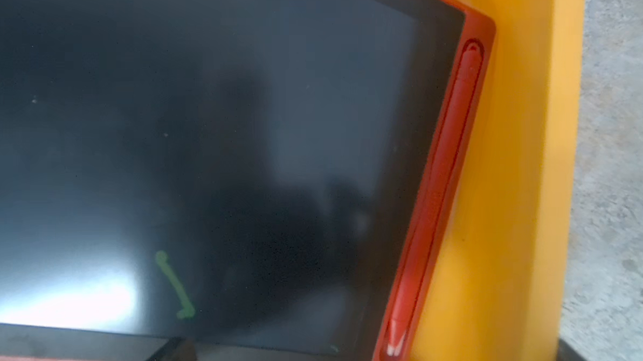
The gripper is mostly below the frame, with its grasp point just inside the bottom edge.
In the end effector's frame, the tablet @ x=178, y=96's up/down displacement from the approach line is two inches up.
